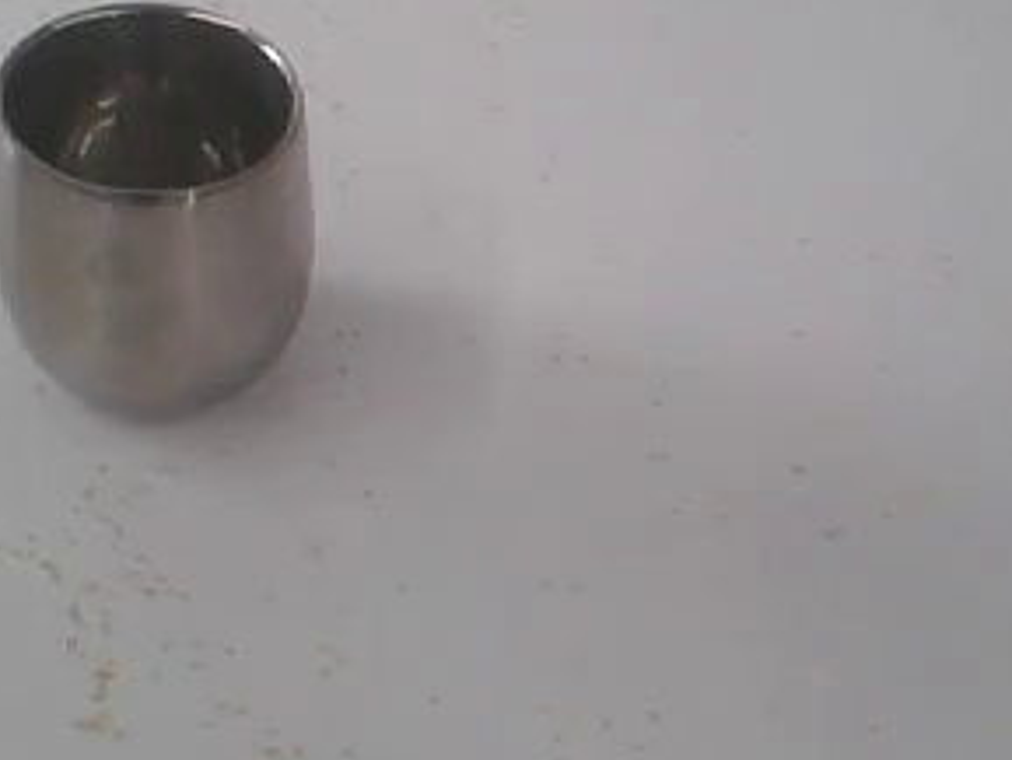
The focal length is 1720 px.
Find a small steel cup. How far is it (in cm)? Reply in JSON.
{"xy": [148, 162], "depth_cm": 40.8}
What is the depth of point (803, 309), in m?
0.45
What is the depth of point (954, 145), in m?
0.50
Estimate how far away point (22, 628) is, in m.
0.37
